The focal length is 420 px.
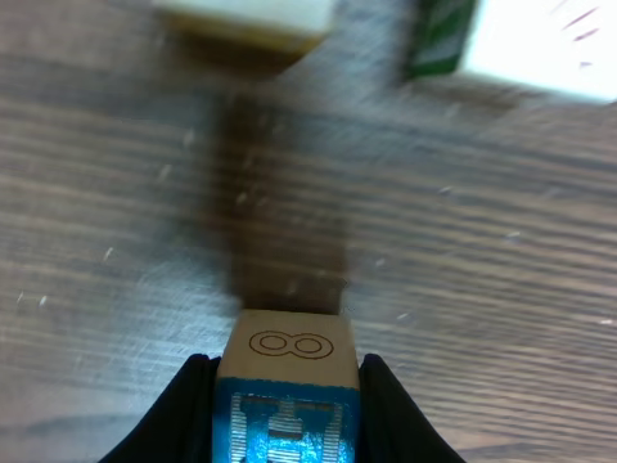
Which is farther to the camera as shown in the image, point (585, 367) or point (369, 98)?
point (585, 367)

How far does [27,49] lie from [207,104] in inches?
1.69

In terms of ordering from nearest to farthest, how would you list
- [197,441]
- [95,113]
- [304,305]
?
[197,441] → [95,113] → [304,305]

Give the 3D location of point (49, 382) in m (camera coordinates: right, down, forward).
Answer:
(-0.077, 0.045, 0.118)

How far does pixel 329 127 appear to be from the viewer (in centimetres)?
10.4

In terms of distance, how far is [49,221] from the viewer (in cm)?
10.3

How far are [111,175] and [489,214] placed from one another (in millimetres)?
99

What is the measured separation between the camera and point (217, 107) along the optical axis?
9.9cm

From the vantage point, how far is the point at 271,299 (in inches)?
4.58

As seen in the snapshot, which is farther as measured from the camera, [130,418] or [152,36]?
[130,418]

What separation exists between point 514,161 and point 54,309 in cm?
13.0

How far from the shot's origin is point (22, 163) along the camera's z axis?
0.10 metres

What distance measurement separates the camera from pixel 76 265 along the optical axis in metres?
0.11

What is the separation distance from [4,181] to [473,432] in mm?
155

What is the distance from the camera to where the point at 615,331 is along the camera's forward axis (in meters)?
0.13

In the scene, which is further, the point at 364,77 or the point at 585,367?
the point at 585,367

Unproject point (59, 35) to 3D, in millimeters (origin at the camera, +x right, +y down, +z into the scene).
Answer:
(-57, -45, 91)

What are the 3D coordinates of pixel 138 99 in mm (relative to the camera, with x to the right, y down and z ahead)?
(-41, -32, 97)

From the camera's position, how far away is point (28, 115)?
0.312 feet

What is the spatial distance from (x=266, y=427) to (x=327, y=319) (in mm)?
34

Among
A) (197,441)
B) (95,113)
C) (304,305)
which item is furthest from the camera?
(304,305)

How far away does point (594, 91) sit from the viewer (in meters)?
0.08
